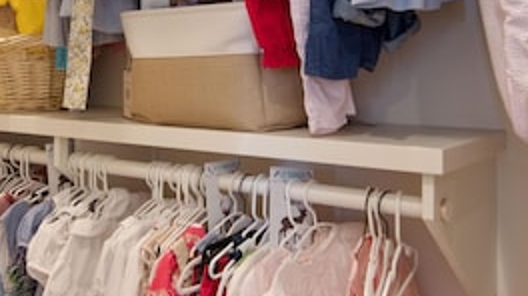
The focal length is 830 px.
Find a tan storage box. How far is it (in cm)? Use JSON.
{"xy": [205, 73], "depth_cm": 144.4}
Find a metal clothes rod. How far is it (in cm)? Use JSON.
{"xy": [119, 169], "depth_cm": 161.7}
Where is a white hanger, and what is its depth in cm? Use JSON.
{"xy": [387, 275], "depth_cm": 129.7}
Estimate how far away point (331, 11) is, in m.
1.301
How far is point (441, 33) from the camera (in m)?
1.523
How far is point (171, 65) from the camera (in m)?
1.490
